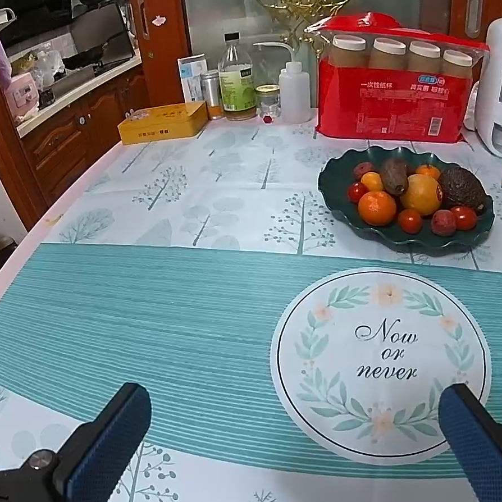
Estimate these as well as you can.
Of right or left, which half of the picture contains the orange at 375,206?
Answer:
Right.
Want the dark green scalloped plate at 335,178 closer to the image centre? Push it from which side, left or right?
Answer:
Right.
